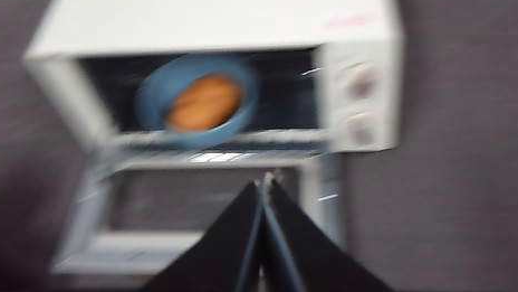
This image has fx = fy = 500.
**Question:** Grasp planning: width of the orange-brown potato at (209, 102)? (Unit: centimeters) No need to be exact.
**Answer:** 8 cm.

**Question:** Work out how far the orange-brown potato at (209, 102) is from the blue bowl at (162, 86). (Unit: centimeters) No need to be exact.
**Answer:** 7 cm.

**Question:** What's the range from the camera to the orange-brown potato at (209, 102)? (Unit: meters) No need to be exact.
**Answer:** 0.53 m.

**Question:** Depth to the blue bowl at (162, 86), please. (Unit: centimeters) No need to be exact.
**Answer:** 57 cm.

